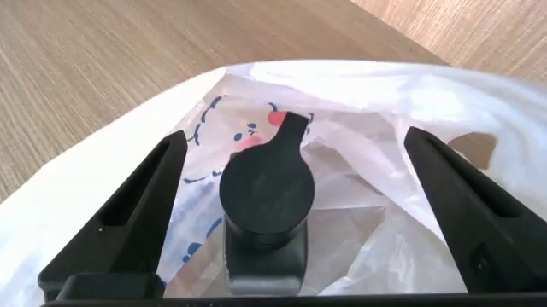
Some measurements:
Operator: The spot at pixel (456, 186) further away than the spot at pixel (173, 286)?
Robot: Nope
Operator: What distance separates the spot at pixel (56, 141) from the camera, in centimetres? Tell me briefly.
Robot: Estimated at 22.2 cm.
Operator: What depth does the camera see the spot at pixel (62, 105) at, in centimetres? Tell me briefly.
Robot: 23.7 cm, roughly.
